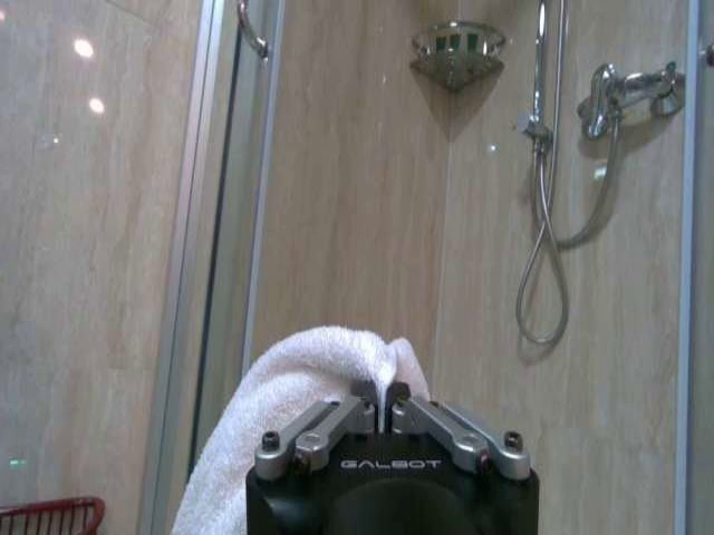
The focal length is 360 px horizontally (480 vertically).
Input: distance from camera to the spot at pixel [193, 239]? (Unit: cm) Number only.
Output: 87.1
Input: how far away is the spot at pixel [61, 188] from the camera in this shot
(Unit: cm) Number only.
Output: 76.4
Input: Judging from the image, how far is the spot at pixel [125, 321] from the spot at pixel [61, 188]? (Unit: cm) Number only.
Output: 24.5
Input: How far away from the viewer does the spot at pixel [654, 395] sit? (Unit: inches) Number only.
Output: 29.9
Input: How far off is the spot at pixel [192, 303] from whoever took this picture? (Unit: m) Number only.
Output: 0.873
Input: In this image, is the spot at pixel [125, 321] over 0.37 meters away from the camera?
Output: Yes.
